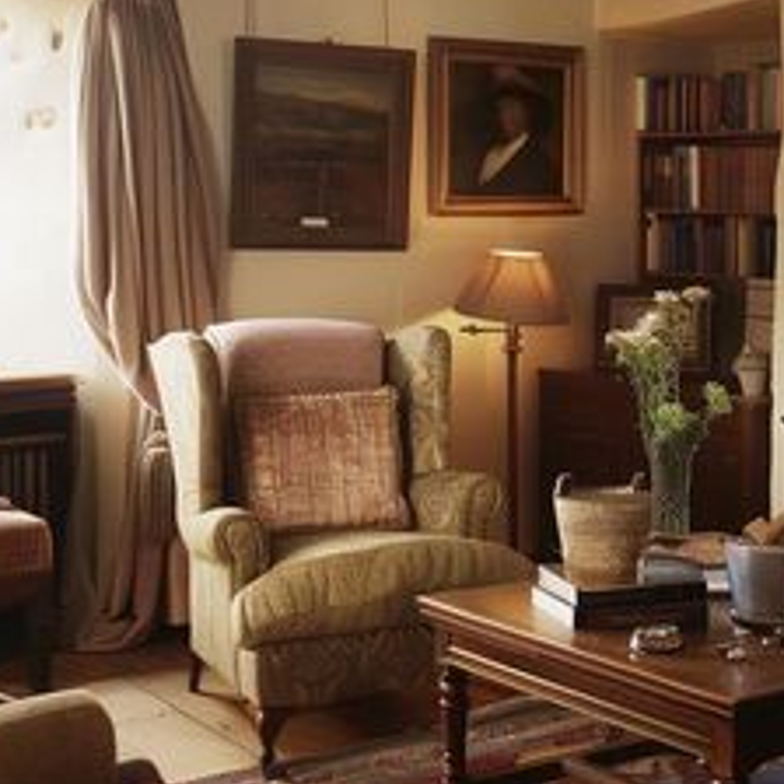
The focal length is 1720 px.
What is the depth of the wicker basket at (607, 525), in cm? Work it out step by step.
Opposite edges: (603, 486), (603, 586)
Physical span ≈ 20.8 cm
Span in the image = 586 - 486 = 100 px
Distance = focal length · physical span / span in the image = 1720 · 20.8 / 100 = 357.8 cm
